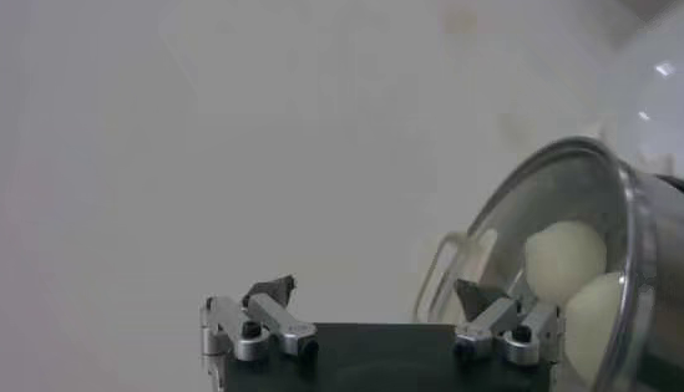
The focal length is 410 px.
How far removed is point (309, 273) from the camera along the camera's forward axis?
671 mm

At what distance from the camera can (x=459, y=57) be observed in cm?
75.4

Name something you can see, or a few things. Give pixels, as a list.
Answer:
- covered steamer (657,240)

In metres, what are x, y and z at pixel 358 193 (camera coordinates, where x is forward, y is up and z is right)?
(0.704, 0.004, 0.029)

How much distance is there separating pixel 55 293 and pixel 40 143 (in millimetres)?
235

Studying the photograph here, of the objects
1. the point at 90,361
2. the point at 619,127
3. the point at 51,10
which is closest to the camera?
the point at 90,361

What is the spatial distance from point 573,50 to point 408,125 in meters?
0.374

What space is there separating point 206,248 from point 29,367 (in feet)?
0.958

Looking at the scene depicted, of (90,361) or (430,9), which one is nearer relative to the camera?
(90,361)

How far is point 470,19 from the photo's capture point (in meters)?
0.770

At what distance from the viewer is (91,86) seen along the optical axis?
0.683 meters

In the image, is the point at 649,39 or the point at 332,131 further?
the point at 649,39

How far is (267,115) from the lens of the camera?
707 millimetres

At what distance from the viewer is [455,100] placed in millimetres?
739

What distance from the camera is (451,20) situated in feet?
2.514

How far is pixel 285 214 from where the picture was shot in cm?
68.7

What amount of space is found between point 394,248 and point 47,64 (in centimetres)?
64.0

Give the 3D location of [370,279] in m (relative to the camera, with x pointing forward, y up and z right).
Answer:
(0.676, -0.137, 0.048)
